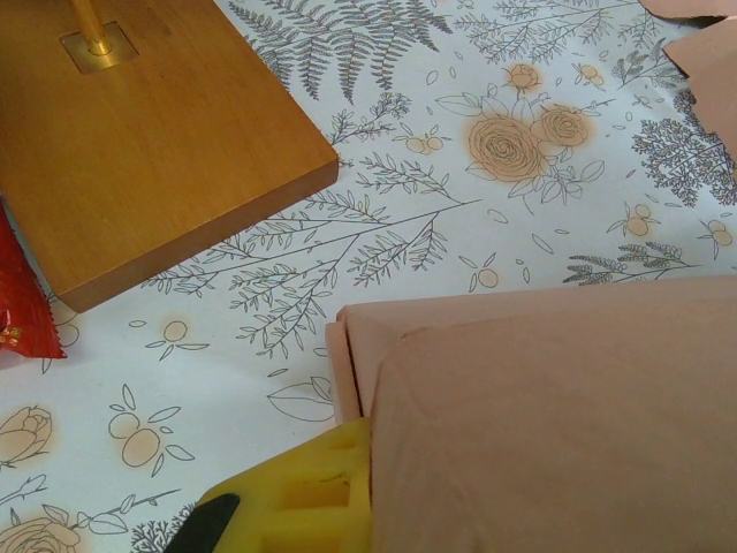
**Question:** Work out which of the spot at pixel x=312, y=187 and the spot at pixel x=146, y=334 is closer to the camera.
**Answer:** spot at pixel x=146, y=334

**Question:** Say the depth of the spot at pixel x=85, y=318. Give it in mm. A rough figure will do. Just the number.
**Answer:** 169

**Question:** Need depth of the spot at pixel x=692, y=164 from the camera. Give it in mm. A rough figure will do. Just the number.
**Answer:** 249

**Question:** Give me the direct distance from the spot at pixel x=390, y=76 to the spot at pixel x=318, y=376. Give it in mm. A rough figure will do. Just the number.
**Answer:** 166

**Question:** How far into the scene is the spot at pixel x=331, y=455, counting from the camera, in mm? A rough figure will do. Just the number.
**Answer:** 75

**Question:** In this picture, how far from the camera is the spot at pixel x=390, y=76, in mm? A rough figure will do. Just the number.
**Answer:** 243

